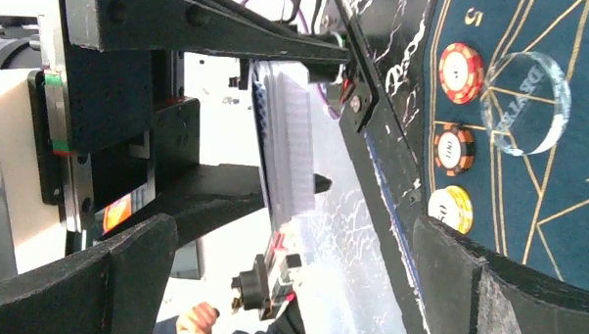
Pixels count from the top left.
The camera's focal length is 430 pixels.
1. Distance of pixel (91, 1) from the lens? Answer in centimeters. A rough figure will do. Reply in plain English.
In this image, the depth of pixel (91, 1) is roughly 13 centimeters.
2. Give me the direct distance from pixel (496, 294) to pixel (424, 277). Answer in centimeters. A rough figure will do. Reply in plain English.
From pixel (496, 294) to pixel (424, 277) it is 5 centimeters.
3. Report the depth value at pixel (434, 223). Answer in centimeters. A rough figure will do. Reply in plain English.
The distance between the lens and pixel (434, 223) is 13 centimeters.
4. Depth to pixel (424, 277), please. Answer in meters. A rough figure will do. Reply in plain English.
From the lens, pixel (424, 277) is about 0.13 meters away.
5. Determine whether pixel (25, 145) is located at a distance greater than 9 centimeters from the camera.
yes
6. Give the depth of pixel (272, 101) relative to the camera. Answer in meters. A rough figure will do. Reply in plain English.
Pixel (272, 101) is at a depth of 0.16 meters.
